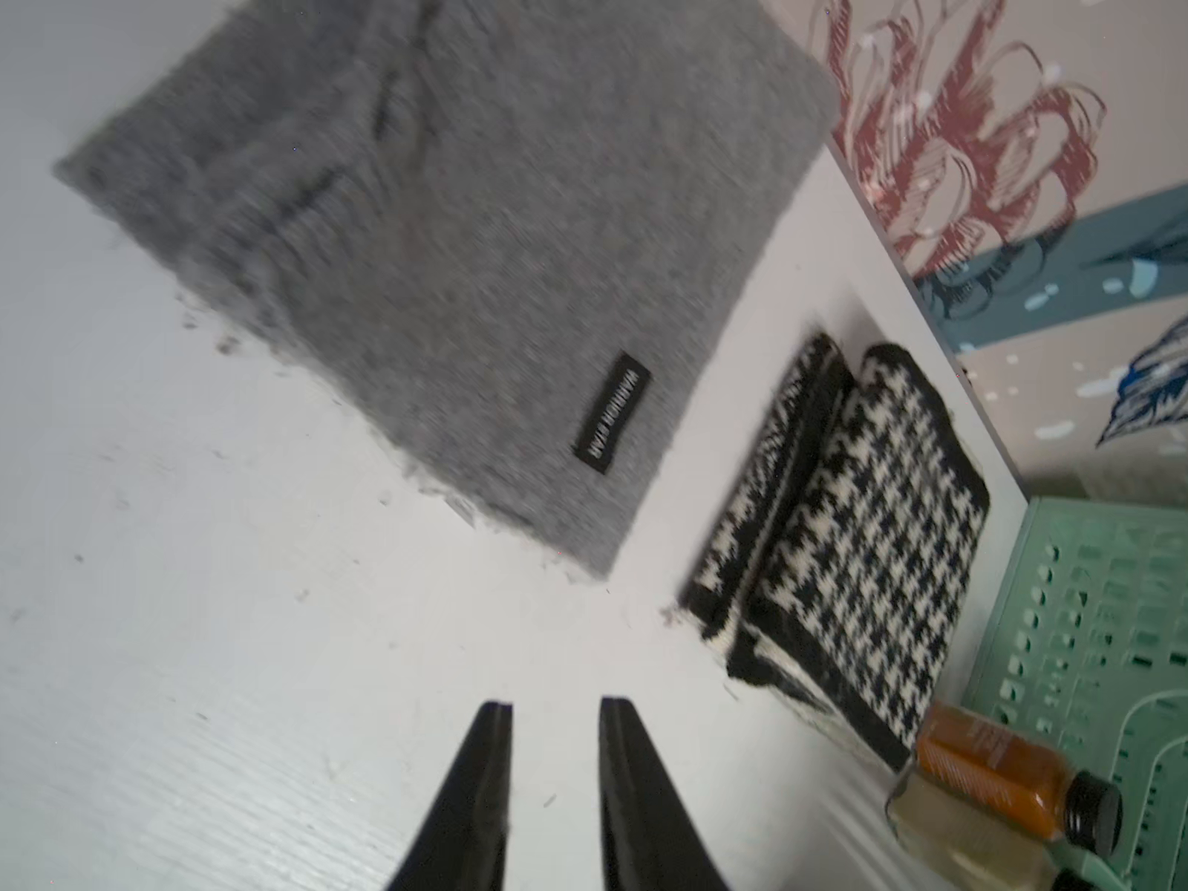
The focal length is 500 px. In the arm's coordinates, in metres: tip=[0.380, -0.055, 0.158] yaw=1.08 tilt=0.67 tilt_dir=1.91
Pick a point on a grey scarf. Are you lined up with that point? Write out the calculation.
Grey scarf: pixel (457, 254)
Spot straight below the gripper: (408, 559)
Error right in the image: about 0.009 m
Error up in the image: about 0.114 m
Image right, in the arm's axes = (cos(yaw), sin(yaw)) = (cos(1.08), sin(1.08)) = (0.471, 0.882)
Image up, in the arm's axes = (-sin(yaw), cos(yaw)) = (-0.882, 0.471)
Move = error right * image right + error up * image up = 0.009 * (0.471, 0.882) + 0.114 * (-0.882, 0.471) = (-0.096, 0.062) m
Goal = tip + move = (0.380, -0.055) + (-0.096, 0.062) = (0.284, 0.007) m
Distance to move = sqrt((-0.096)^2 + 0.062^2) = 0.114 m
Lined up (within 0.02 m)? 0.114 >= 0.02, so no
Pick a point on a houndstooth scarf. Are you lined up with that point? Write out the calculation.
Houndstooth scarf: pixel (858, 540)
Spot straight below the gripper: (408, 559)
Error right in the image: about 0.241 m
Error up in the image: about -0.006 m (as if seen from straight overhead; perspective puts the point's pixel above the landing spot)
Image right, in the arm's axes = (cos(yaw), sin(yaw)) = (cos(1.08), sin(1.08)) = (0.471, 0.882)
Image up, in the arm's axes = (-sin(yaw), cos(yaw)) = (-0.882, 0.471)
Move = error right * image right + error up * image up = 0.241 * (0.471, 0.882) + (-0.006) * (-0.882, 0.471) = (0.119, 0.210) m
Goal = tip + move = (0.380, -0.055) + (0.119, 0.210) = (0.499, 0.155) m
Distance to move = sqrt(0.119^2 + 0.210^2) = 0.241 m
Lined up (within 0.02 m)? 0.241 >= 0.02, so no
